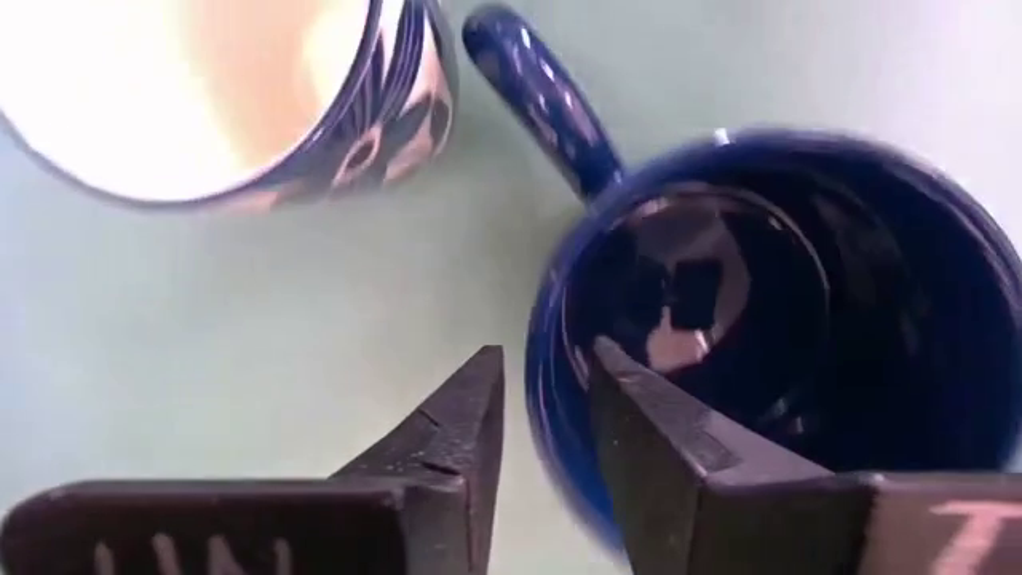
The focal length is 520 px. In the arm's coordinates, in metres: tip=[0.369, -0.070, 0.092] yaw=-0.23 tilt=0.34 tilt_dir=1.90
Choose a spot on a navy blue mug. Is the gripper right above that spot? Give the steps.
Navy blue mug: pixel (783, 262)
Where the gripper would land: (581, 320)
Error right in the picture ~ 0.060 m
Error up in the picture ~ 0.023 m
Picture right, in the arm's axes = (cos(yaw), sin(yaw)) = (cos(-0.23), sin(-0.23)) = (0.974, -0.228)
Picture up, in the arm's axes = (-sin(yaw), cos(yaw)) = (0.228, 0.974)
Move = error right * picture right + error up * picture up = 0.060 * (0.974, -0.228) + 0.023 * (0.228, 0.974) = (0.064, 0.009) m
Goal = tip + move = (0.369, -0.070) + (0.064, 0.009) = (0.433, -0.061) m
Length of the move = sqrt(0.064**2 + 0.009**2) = 0.065 m
Lined up (within 0.02 m)? 0.065 >= 0.02, so no
